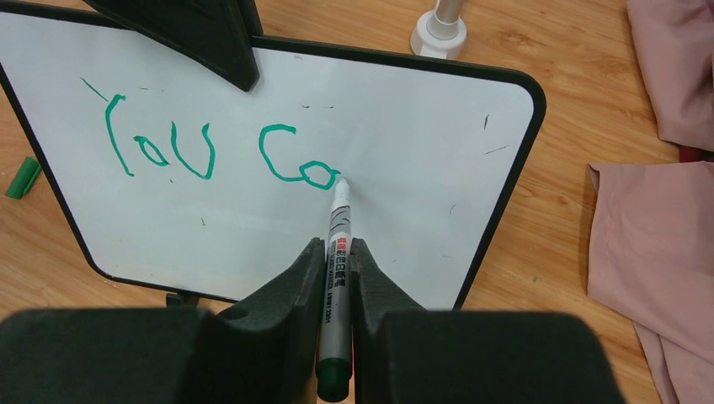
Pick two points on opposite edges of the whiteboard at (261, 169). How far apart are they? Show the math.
Real size: about 29.3 cm
Endpoints: (29, 139), (505, 202)
Size in the image = sqrt((505 - 29)^2 + (202 - 139)^2) = 480 px
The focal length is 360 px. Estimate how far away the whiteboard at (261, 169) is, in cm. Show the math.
Distance = focal length * real size / size in the image = 360 * 29.3 / 480 = 22.0 cm
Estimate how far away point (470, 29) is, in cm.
43.4
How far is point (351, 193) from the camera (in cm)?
21.8
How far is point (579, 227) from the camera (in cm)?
35.4
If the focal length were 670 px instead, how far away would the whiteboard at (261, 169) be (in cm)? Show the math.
Distance = focal length * real size / size in the image = 670 * 29.3 / 480 = 40.9 cm
